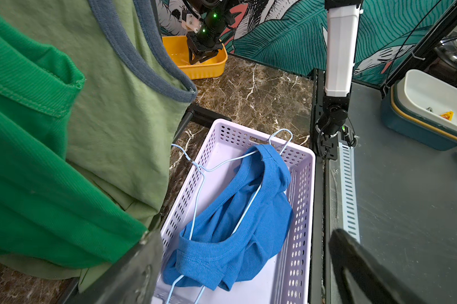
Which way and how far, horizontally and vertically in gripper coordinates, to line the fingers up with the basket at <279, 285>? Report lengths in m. 0.069 right; 0.325 down
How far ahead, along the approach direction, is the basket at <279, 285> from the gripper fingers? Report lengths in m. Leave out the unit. 0.135
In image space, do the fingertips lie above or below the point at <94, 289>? above
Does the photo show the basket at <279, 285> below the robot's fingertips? yes
